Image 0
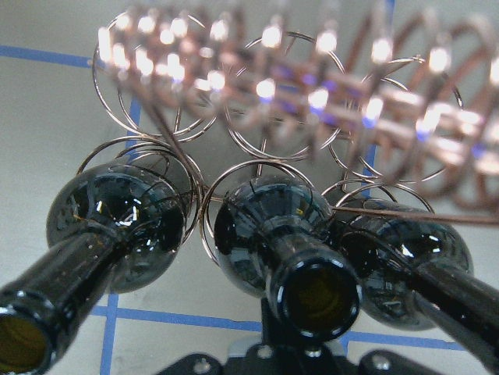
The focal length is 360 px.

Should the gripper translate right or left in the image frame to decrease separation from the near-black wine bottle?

Right

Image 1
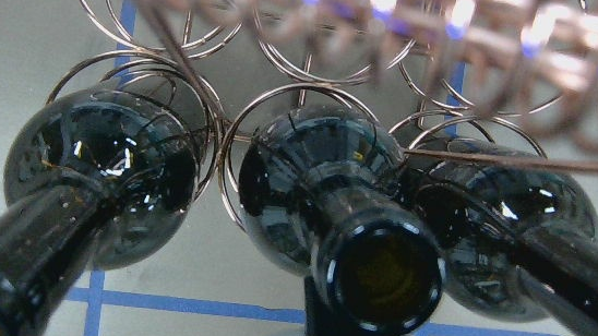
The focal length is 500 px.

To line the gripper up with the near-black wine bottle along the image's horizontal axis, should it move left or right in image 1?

Right

